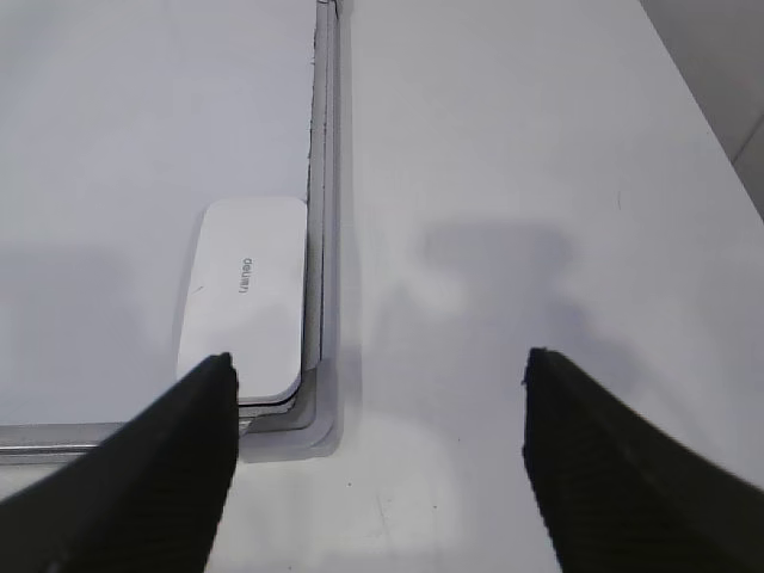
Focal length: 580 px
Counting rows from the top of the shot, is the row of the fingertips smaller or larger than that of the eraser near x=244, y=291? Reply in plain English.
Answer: The row number is larger for the fingertips.
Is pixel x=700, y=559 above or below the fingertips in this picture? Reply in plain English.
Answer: In the picture, pixel x=700, y=559 is below the fingertips.
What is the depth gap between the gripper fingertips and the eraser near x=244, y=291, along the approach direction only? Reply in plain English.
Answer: Projected onto the approach axis, the distance from the fingertips to the eraser near x=244, y=291 comes to 17.9 cm.
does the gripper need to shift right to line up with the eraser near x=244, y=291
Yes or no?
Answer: no
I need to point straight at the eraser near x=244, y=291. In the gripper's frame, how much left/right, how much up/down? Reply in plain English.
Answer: To center the eraser near x=244, y=291 on the tool axis, the gripper moves 6.9 cm to the left and 6.8 cm down.
